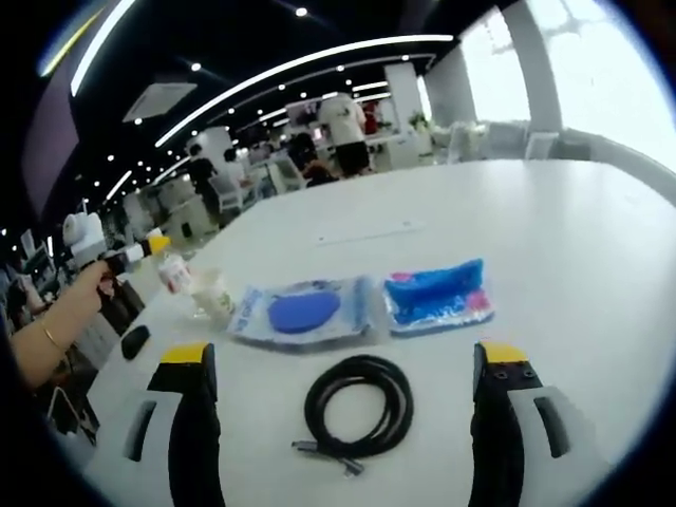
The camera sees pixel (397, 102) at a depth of four hundred twenty-nine centimetres.
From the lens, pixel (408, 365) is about twenty centimetres away.
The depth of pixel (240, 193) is two hundred sixty-five centimetres.
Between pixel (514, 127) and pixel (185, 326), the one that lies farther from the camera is pixel (514, 127).
